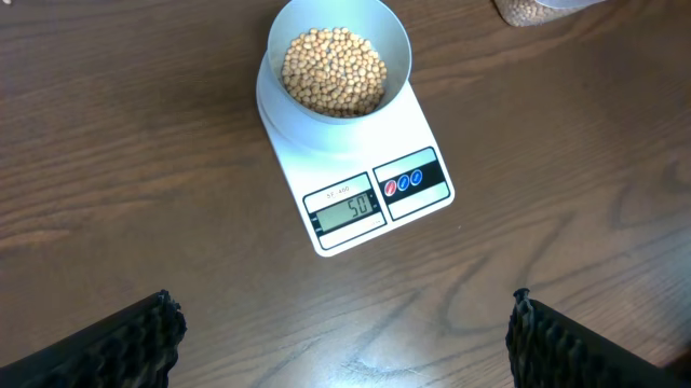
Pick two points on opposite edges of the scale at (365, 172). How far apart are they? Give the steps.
True size ≈ 15.0 cm
Edge pixels: (272, 143), (411, 89)
Size in pixels = √((411 - 272)² + (143 - 89)²) = 149 px
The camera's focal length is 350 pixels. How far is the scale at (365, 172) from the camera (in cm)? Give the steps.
Distance = focal length · true size / size in pixels = 350 · 15.0 / 149 = 35.2 cm
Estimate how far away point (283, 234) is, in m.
0.340
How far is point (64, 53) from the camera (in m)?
0.335
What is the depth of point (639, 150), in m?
0.418
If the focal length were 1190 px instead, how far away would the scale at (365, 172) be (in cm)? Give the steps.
Distance = focal length · true size / size in pixels = 1190 · 15.0 / 149 = 119.8 cm
